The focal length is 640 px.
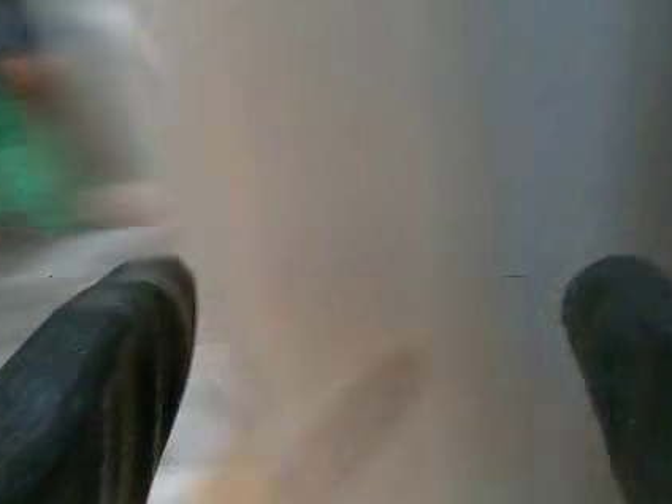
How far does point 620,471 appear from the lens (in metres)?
0.09

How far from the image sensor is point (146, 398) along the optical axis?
0.271 feet

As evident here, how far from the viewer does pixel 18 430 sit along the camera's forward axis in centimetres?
5.6

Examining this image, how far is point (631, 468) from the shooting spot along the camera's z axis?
0.08 m

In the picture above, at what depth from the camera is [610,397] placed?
0.08m

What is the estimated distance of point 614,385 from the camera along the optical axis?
82 mm

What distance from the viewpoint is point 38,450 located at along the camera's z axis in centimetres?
5.7

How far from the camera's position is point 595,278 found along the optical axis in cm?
8.1
